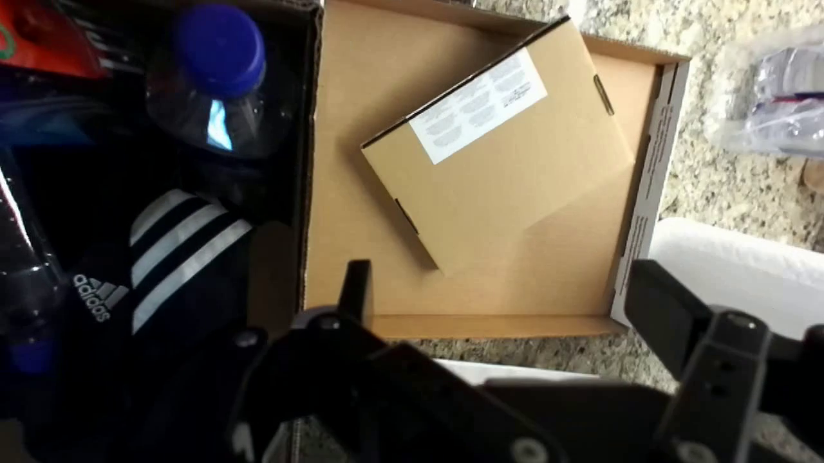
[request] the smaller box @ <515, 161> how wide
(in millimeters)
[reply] 220mm
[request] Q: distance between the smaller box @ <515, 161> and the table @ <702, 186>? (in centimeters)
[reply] 30.6cm
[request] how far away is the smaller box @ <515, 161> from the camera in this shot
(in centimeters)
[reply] 46.8cm
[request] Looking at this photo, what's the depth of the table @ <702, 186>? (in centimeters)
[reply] 61.0cm
